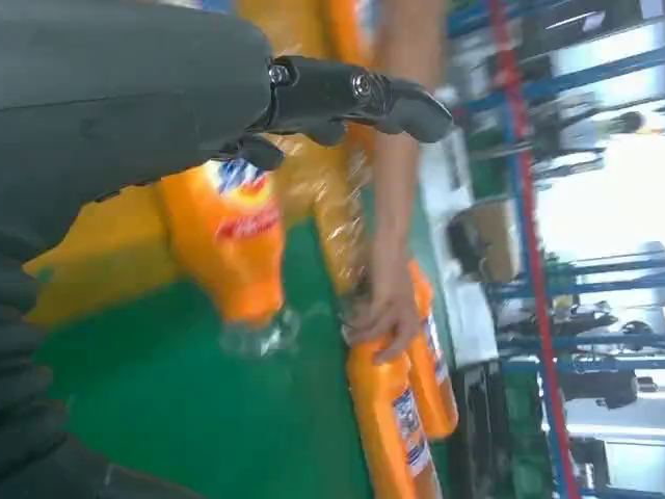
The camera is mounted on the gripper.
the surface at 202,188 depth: 30.9 centimetres
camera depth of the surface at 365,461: 51.7 centimetres
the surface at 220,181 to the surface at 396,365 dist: 29.1 centimetres
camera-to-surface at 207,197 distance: 31.2 centimetres
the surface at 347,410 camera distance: 50.3 centimetres
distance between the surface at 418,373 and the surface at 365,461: 13.4 centimetres
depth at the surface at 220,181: 31.8 centimetres
